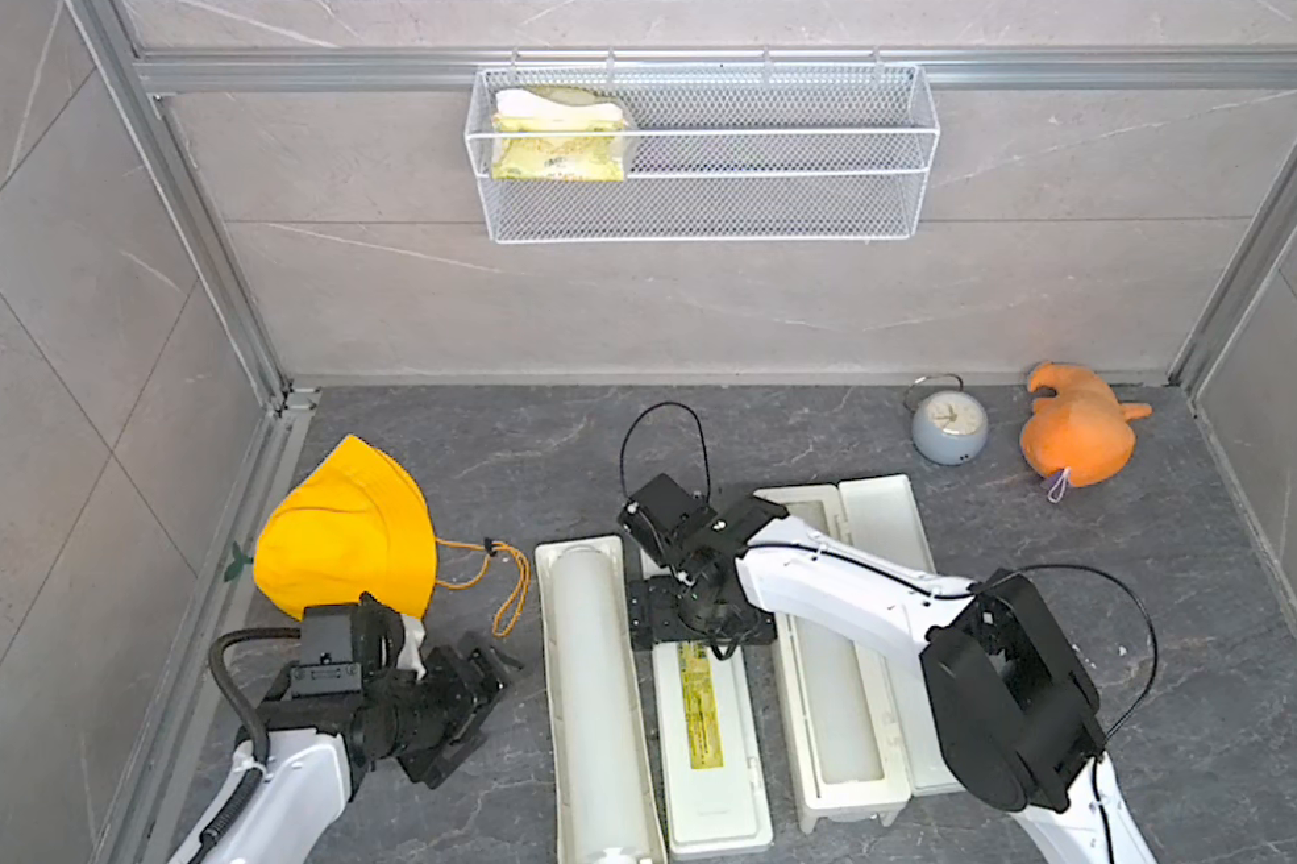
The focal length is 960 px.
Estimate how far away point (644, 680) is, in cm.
96.6
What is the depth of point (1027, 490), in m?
1.120
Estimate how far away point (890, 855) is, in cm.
85.7
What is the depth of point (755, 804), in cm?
85.9
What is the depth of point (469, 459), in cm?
116.1
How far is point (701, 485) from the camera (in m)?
1.131
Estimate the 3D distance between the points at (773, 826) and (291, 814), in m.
0.459
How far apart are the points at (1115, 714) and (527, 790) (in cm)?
57.8
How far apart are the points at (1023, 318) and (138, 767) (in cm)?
111.0
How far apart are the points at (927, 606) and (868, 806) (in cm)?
29.5
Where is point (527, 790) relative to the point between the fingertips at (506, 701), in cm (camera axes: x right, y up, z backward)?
1.6, -8.8, -1.8
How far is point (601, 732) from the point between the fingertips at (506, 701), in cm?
9.2
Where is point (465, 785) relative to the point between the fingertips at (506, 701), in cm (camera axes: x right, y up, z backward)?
-4.3, -8.5, -2.3
